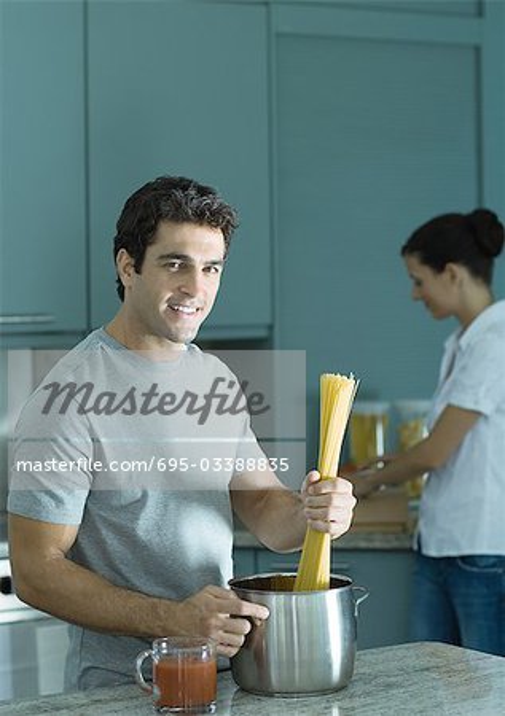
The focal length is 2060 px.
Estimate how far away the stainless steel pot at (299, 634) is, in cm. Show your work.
Edge pixels: (235, 592), (367, 592)
Actual size ≈ 16.9 cm
Size in pixels = 367 − 235 = 132 px
Depth = focal length × actual size / size in pixels = 2060 × 16.9 / 132 = 263.7 cm
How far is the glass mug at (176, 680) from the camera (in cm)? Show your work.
Edge pixels: (135, 675), (217, 675)
Actual size ≈ 10.2 cm
Size in pixels = 217 − 135 = 82 px
Depth = focal length × actual size / size in pixels = 2060 × 10.2 / 82 = 256.2 cm
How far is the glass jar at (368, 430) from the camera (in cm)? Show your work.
Edge pixels: (370, 400), (363, 466)
Actual size ≈ 14.5 cm
Size in pixels = √((370 − 363)² + (466 − 400)²) = 66 px
Depth = focal length × actual size / size in pixels = 2060 × 14.5 / 66 = 452.6 cm
